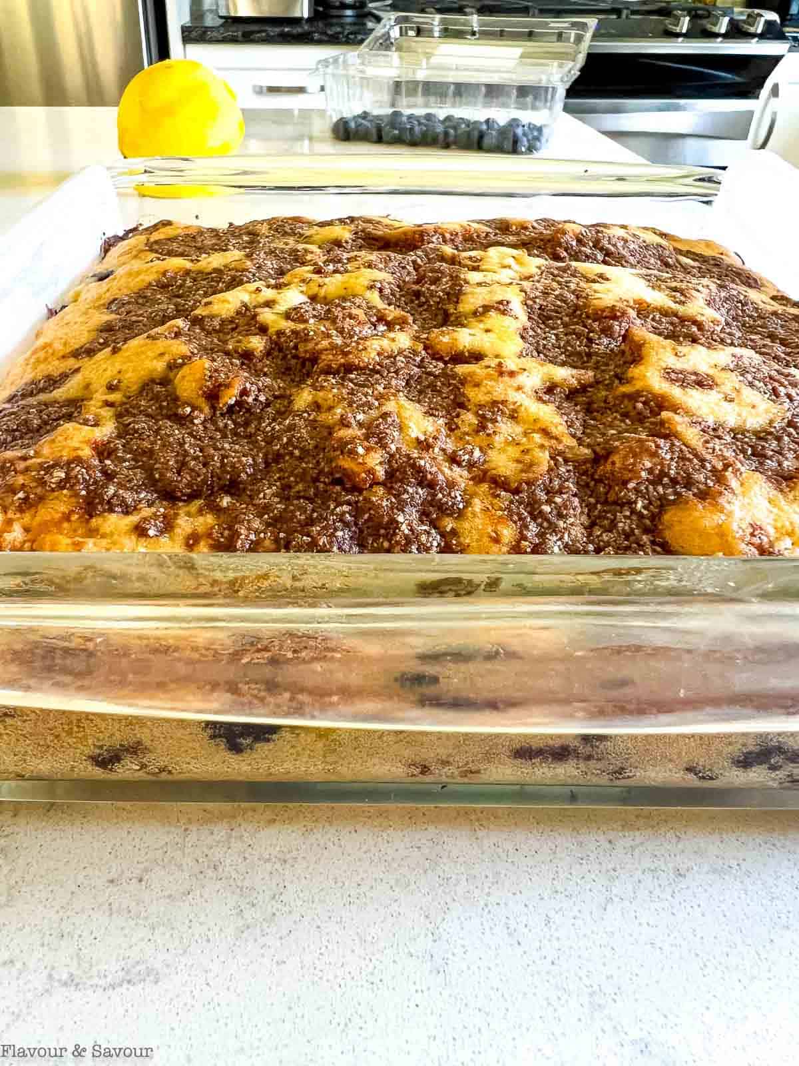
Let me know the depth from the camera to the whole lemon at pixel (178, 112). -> 27.8 in, roughly.
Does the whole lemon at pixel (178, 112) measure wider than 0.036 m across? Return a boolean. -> true
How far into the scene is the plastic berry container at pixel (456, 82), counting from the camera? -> I'd say 33.0 in.
